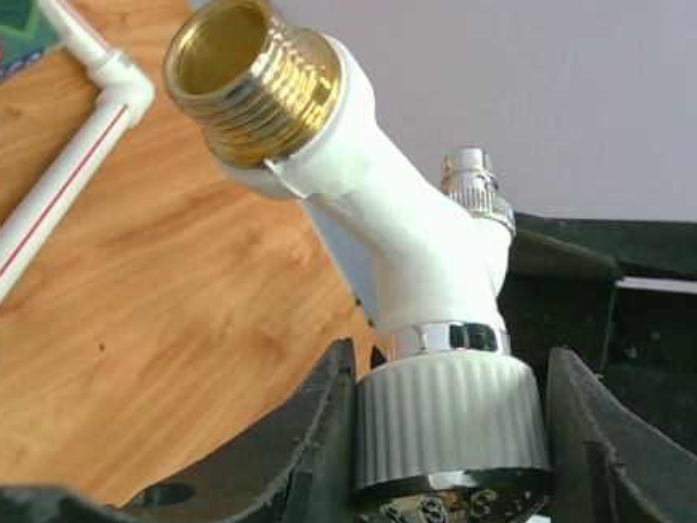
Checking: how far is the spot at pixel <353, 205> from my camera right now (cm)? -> Roughly 12.9 centimeters
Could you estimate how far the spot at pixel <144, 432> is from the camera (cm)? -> Roughly 52.7 centimeters
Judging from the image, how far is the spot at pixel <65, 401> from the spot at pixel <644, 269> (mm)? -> Roughly 394 millimeters
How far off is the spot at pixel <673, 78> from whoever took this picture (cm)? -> Roughly 64.9 centimeters
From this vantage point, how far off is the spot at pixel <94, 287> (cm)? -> Roughly 54.0 centimeters
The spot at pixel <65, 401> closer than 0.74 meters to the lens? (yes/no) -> Yes
